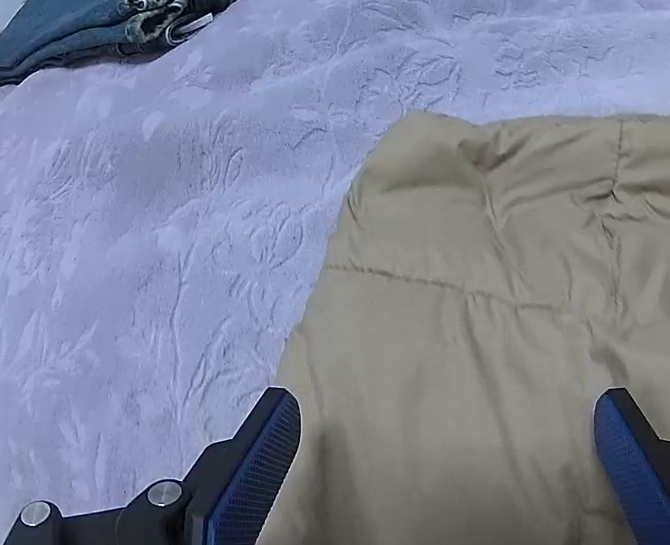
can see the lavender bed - Yes.
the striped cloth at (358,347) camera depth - Striped cloth not visible.
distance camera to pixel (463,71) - 253 millimetres.
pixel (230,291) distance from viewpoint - 226 millimetres.
